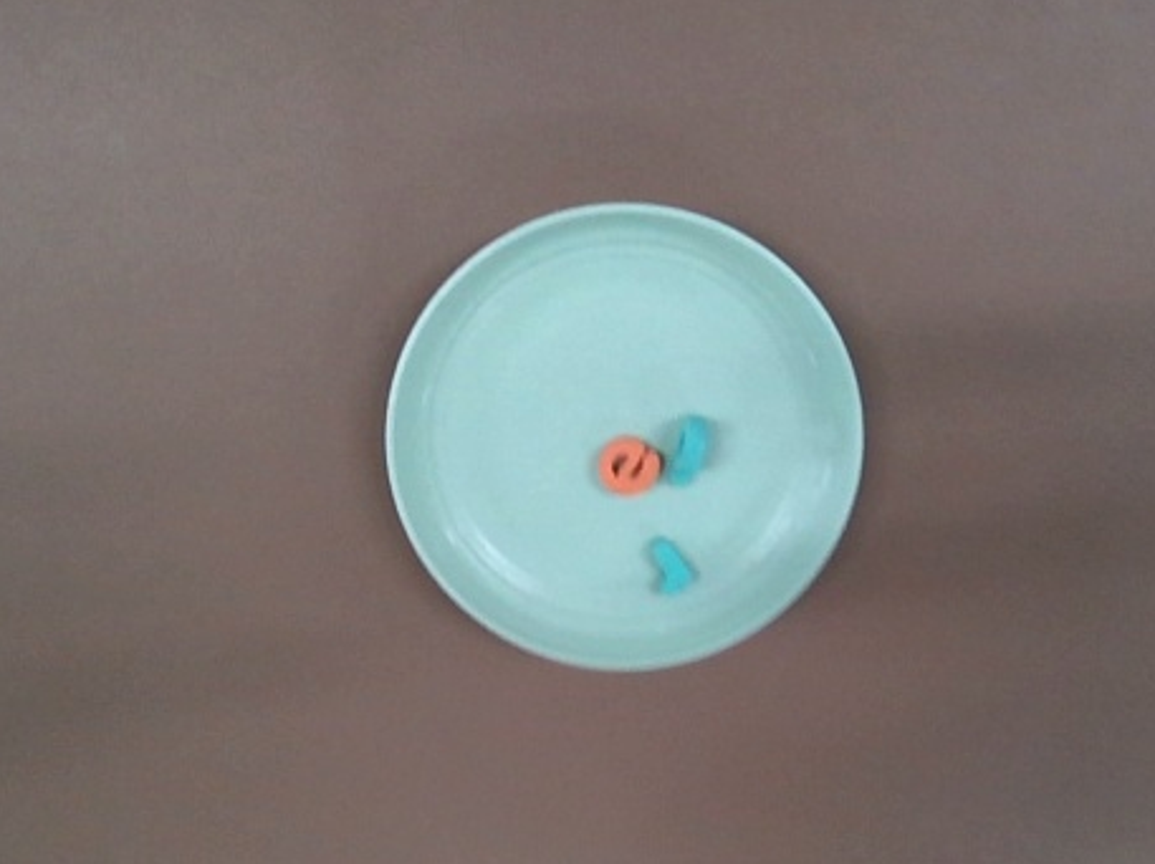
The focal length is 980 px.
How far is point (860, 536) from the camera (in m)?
0.453
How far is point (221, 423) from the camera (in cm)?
41.9
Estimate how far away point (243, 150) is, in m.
0.384
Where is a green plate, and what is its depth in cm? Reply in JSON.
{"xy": [597, 324], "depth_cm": 41.0}
